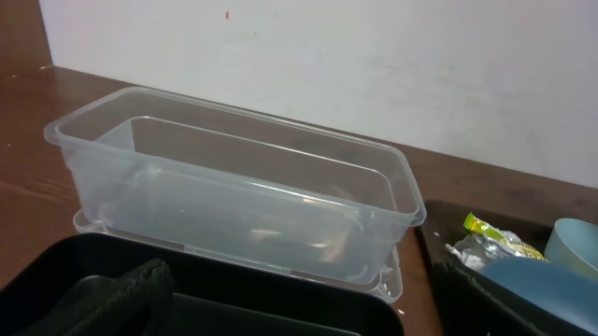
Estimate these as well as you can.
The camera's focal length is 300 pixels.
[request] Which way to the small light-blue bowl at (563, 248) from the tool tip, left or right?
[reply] Right
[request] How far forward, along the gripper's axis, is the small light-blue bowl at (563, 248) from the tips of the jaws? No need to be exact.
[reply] Around 20 cm
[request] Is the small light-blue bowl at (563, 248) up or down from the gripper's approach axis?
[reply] Down
